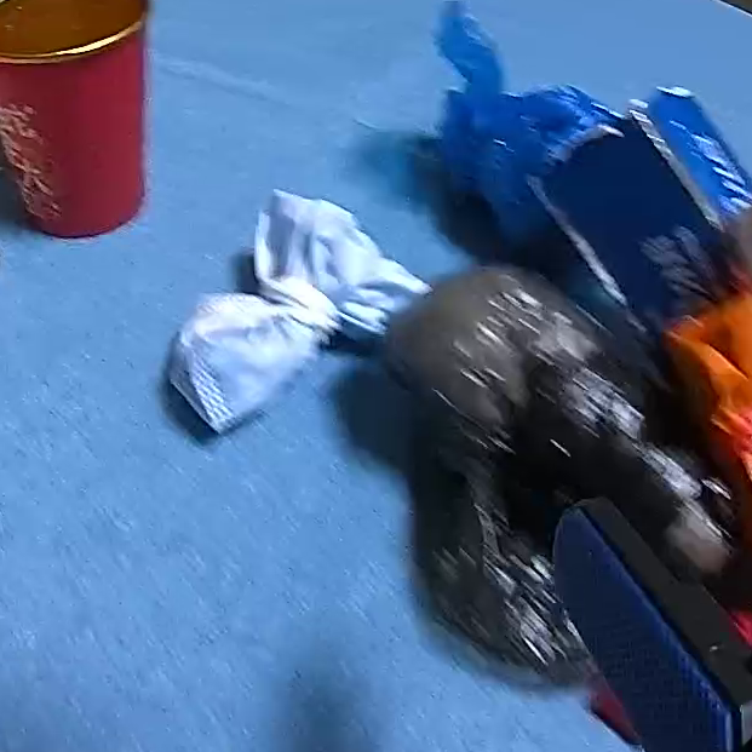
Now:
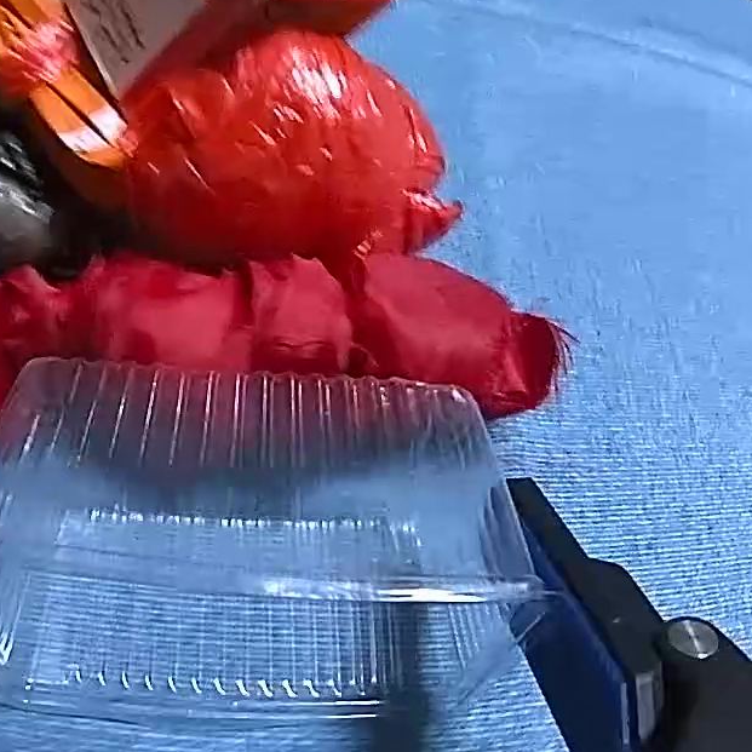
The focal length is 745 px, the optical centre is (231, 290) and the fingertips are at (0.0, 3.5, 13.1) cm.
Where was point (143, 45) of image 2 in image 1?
out of view
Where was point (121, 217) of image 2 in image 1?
out of view
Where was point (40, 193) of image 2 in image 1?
[729, 534]
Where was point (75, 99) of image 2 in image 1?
out of view
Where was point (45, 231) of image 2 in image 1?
[722, 566]
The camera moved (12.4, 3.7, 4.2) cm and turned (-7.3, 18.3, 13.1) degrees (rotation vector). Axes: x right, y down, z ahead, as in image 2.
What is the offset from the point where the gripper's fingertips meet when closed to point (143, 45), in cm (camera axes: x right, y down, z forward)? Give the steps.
In image 1: out of view, so can't triangulate
Estimated depth ≈ 14.1 cm
Right of the camera ≈ -1.7 cm
Down from the camera ≈ -4.9 cm
Offset = (right, down, depth) - fingertips = (-1.7, -4.9, 14.1) - (0.0, 3.5, 13.1) = (-1.7, -8.4, 1.0) cm
Between the fingers? no
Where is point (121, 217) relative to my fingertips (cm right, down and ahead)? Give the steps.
In image 1: out of view, so can't triangulate
Estimated depth ≈ 14.6 cm
Right of the camera = (x - centre x) · depth / focal length = (121 - 231) · 14.6 / 745 = -2.2 cm
Down from the camera = (y - centre y) · depth / focal length = (217 - 290) · 14.6 / 745 = -1.4 cm
Offset = (right, down, depth) - fingertips = (-2.2, -1.4, 14.6) - (0.0, 3.5, 13.1) = (-2.2, -4.9, 1.5) cm
Between the fingers? no
